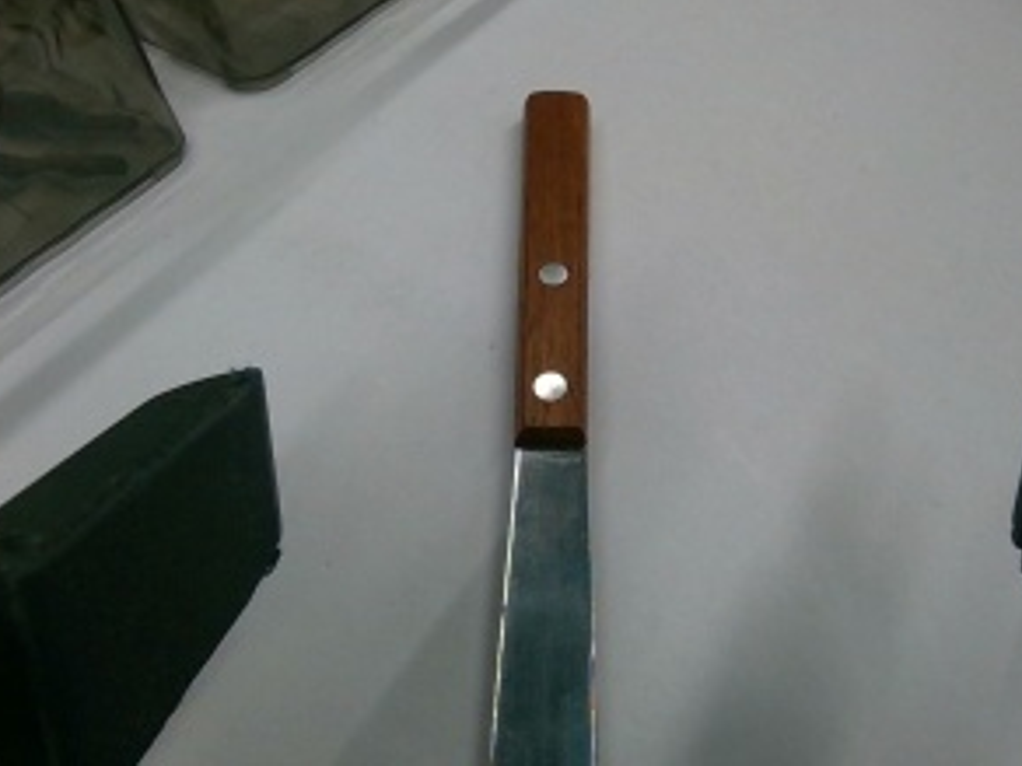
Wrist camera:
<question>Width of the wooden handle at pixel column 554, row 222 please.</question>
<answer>Around 1.3 centimeters across.</answer>
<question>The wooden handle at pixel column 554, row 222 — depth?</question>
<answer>Maybe 16.3 centimeters.</answer>
